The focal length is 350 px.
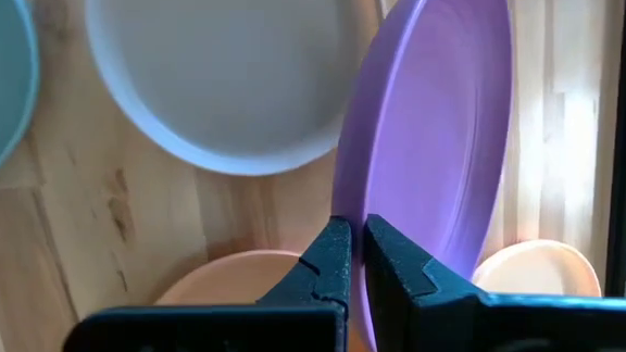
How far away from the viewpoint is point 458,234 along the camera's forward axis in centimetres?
19.9

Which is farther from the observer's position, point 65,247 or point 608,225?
point 608,225

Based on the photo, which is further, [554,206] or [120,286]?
[554,206]

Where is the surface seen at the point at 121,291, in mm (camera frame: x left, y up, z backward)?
(132, -80, -247)

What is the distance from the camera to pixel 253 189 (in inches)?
10.24

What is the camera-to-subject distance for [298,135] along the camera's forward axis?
26.2cm

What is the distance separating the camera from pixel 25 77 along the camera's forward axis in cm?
19.9

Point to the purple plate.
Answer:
[430, 148]

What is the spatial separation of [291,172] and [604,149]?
32.9cm

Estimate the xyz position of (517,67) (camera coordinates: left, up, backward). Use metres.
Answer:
(-0.182, 0.096, -0.305)

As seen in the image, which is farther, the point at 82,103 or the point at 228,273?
the point at 228,273

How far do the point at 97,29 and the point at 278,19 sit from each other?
111 millimetres

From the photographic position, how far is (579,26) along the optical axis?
31.7cm

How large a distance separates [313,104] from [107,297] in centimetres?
19.7

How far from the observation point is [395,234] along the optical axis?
90 millimetres

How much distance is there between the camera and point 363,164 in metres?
0.098

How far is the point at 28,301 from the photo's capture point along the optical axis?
232mm

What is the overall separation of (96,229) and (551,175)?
1.287 ft
